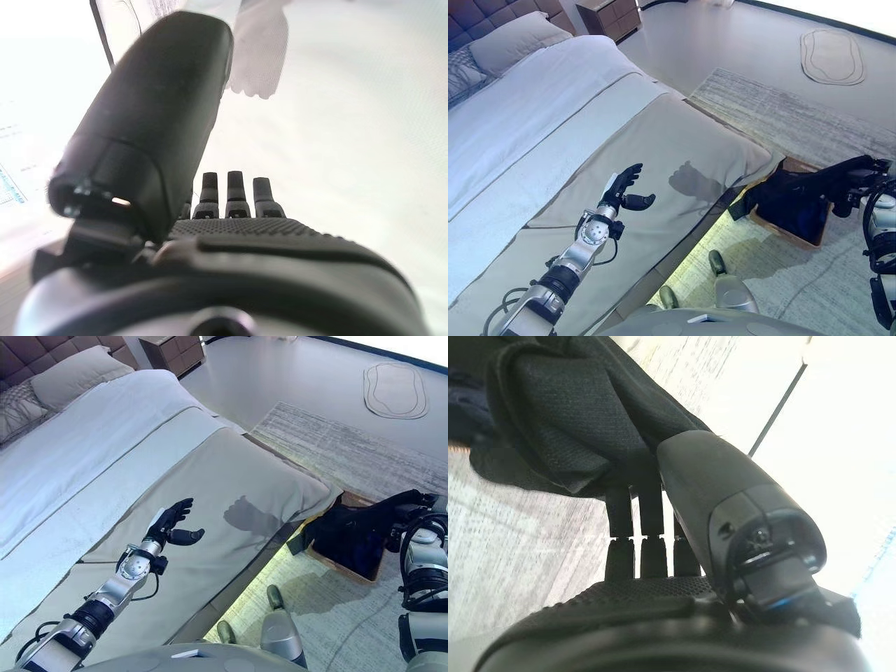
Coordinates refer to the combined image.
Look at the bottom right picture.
Q: Estimate depth: the surface at column 524, row 494.
A: 866 mm
